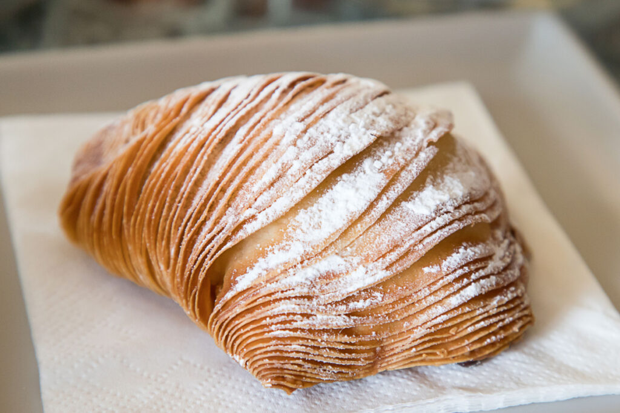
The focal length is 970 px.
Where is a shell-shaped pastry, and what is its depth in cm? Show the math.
Position in the image: (306, 225)
Endpoints: (75, 161), (525, 284)
Span in pixels = sqrt((525 - 75)**2 + (284 - 161)**2) = 467 px
Real span ~ 11.0 cm
Depth = focal length * real span / span in pixels = 970 * 11.0 / 467 = 22.8 cm
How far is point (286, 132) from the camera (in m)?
0.229
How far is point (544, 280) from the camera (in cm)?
25.4
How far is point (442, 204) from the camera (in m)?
0.227
